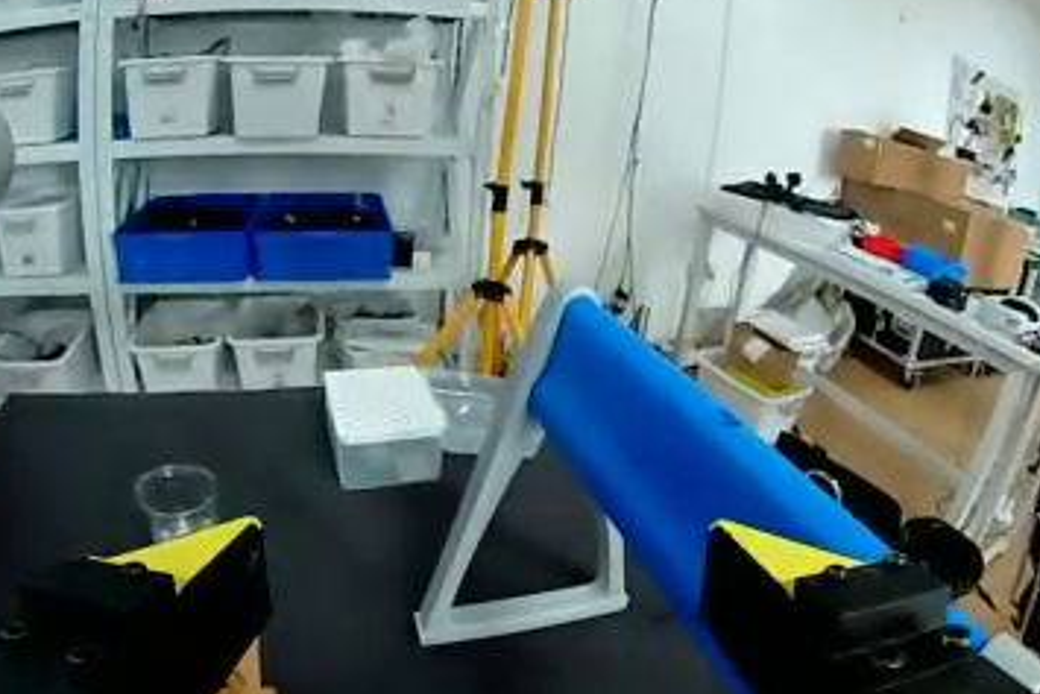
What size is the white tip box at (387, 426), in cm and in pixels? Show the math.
Physical span: about 11.1 cm
Endpoints: (330, 432), (447, 421)
Span in the image = sqrt((447 - 330)^2 + (432 - 421)^2) = 118 px
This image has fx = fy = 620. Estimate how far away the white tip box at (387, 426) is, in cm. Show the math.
Distance from the camera = focal length * physical span / span in the image = 620 * 11.1 / 118 = 58.3 cm
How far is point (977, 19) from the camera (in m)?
2.921
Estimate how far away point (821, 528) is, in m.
0.157
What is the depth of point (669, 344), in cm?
295.5
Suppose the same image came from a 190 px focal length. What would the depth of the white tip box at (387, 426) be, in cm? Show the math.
Distance from the camera = focal length * physical span / span in the image = 190 * 11.1 / 118 = 17.9 cm
